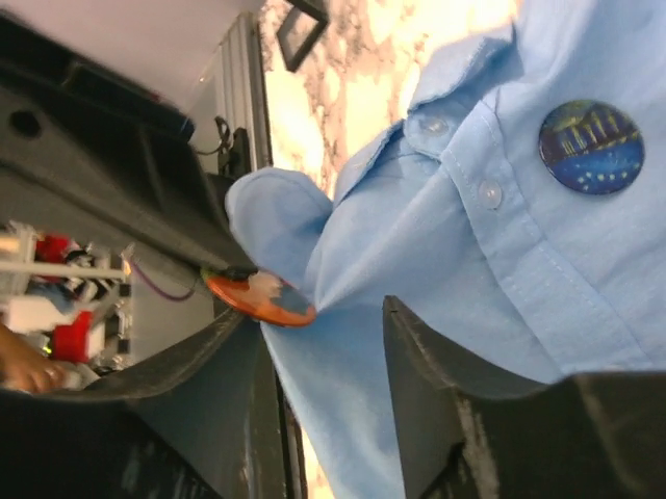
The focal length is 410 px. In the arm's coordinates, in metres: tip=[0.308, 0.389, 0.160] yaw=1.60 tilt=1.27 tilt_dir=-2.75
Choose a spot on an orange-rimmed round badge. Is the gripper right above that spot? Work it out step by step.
Orange-rimmed round badge: at (264, 296)
Where the gripper would land: (319, 305)
Gap right in the picture ≈ 0.001 m
Gap up in the picture ≈ 0.002 m
Picture right, in the arm's axes = (cos(yaw), sin(yaw)) = (cos(1.60), sin(1.60)) = (-0.029, 1.000)
Picture up, in the arm's axes = (-sin(yaw), cos(yaw)) = (-1.000, -0.029)
Move = gap right * picture right + gap up * picture up = 0.001 * (-0.029, 1.000) + 0.002 * (-1.000, -0.029) = (-0.002, 0.001) m
Target = tip + move = (0.308, 0.389) + (-0.002, 0.001) = (0.306, 0.390) m
Length of the move = sqrt((-0.002)^2 + 0.001^2) = 0.002 m
Lined up (within 0.02 m)? 0.002 < 0.02, so yes
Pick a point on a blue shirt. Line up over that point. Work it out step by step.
Blue shirt: at (450, 217)
Where the gripper would land: (319, 305)
Gap right in the picture ≈ 0.005 m
Gap up in the picture ≈ 0.050 m
Picture right, in the arm's axes = (cos(yaw), sin(yaw)) = (cos(1.60), sin(1.60)) = (-0.029, 1.000)
Picture up, in the arm's axes = (-sin(yaw), cos(yaw)) = (-1.000, -0.029)
Move = gap right * picture right + gap up * picture up = 0.005 * (-0.029, 1.000) + 0.050 * (-1.000, -0.029) = (-0.050, 0.004) m
Target = tip + move = (0.308, 0.389) + (-0.050, 0.004) = (0.258, 0.393) m
Length of the move = sqrt((-0.050)^2 + 0.004^2) = 0.050 m
Already lined up (within 0.02 m)? 0.050 >= 0.02, so no
